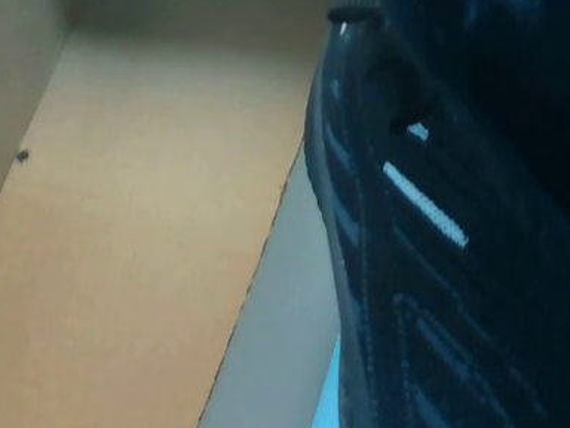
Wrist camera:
Figure out the depth difference between the spot at (112, 34) and the closer spot at (226, 324)
No need to be exact.
Answer: 3 in.
Depth to the spot at (61, 112), please. No need to be exact.
Answer: 20 in.
Estimate how far the spot at (233, 228) lies from the spot at (278, 98) in the physical scene. No need to be exact.
Answer: 3 in.
Range to the spot at (213, 162)? No need to be exact.
Answer: 18 in.
Need depth of the spot at (94, 254) from the camera. No need to be exact.
Answer: 18 in.
Give me the range from the camera to the spot at (278, 98). No need to be exact.
Answer: 18 in.
Quick one: depth of the spot at (233, 228)? No need to be exact.
Answer: 18 in.
